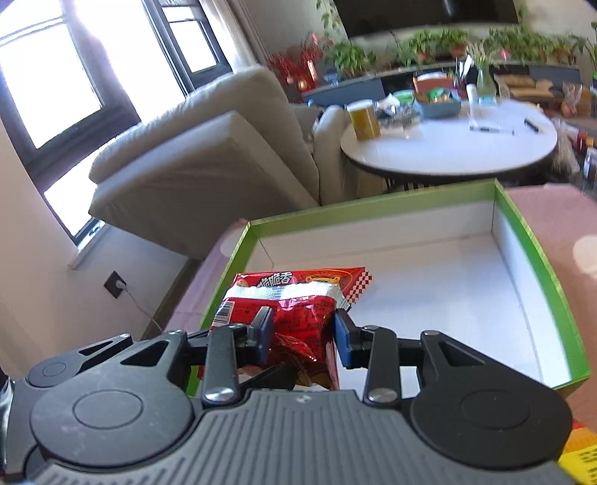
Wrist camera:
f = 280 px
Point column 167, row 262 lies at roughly 119.5 centimeters from the camera.
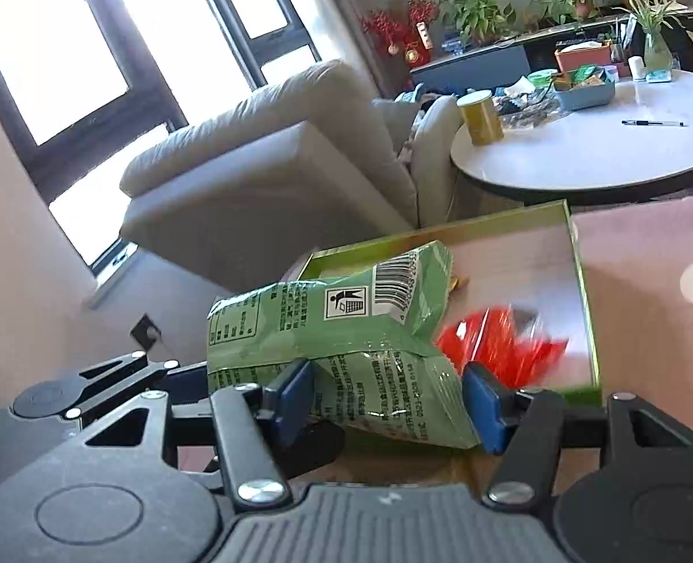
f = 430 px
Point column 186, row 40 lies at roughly 151.2 centimeters from the camera.
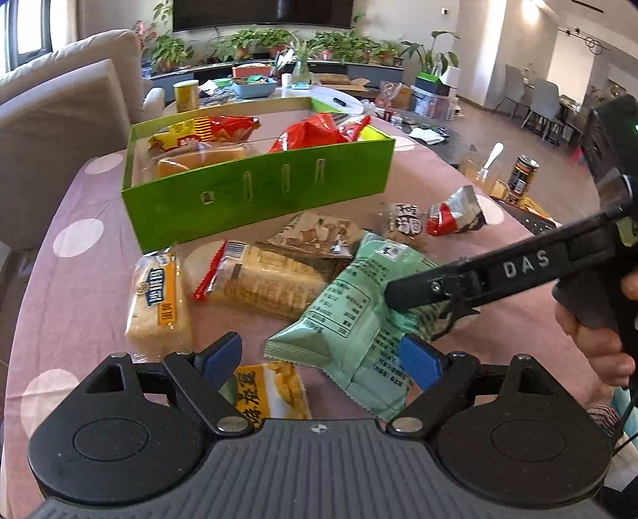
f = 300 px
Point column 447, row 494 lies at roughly 3.8 centimeters from the camera.
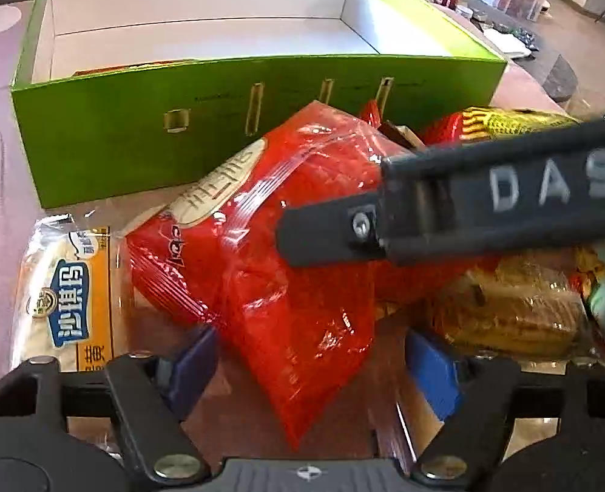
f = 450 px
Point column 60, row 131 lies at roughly 15.3 centimeters from the camera.
